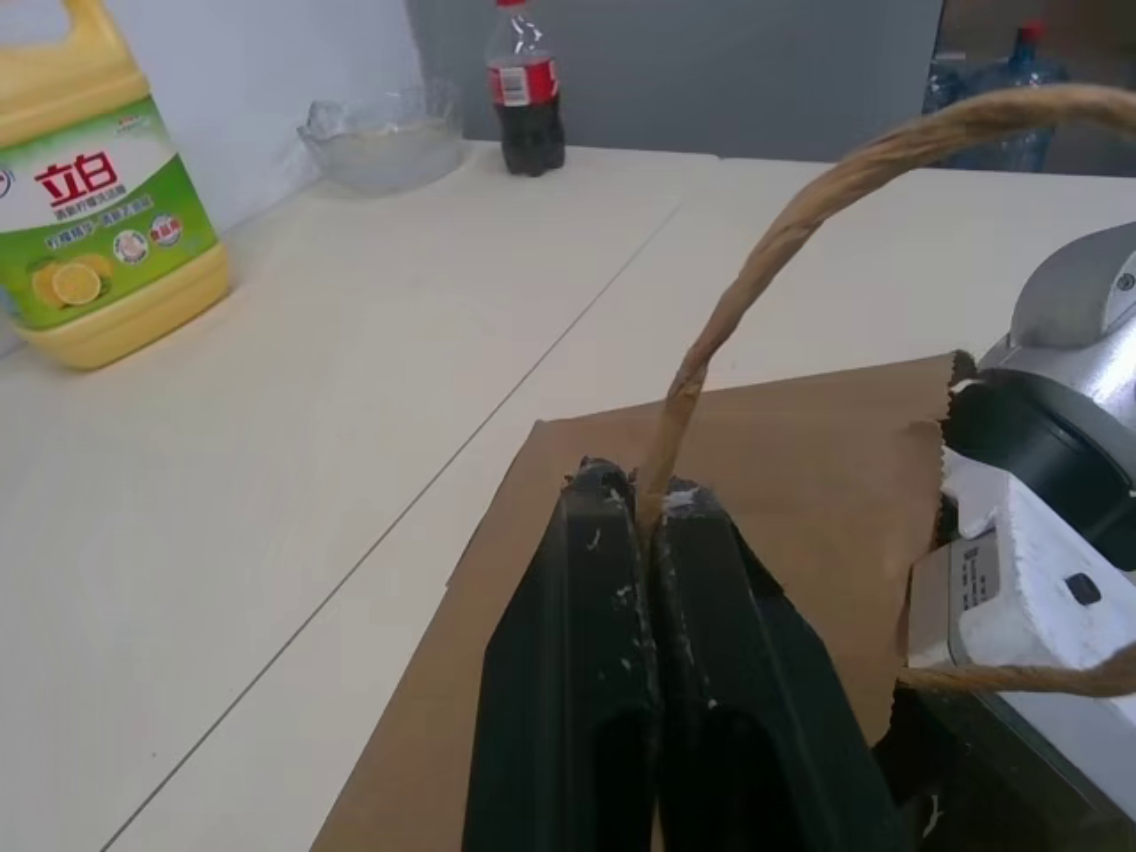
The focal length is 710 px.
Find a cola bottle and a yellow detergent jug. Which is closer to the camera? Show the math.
Cola bottle: pixel (519, 57), depth ≈ 58.9 cm
Yellow detergent jug: pixel (112, 256), depth ≈ 45.5 cm
Depths: 45.5 < 58.9
Closer to the camera: yellow detergent jug
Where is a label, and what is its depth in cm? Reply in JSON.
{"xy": [100, 205], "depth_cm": 44.0}
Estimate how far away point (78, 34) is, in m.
0.427
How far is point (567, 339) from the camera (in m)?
0.430
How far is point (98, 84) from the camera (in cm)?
42.6
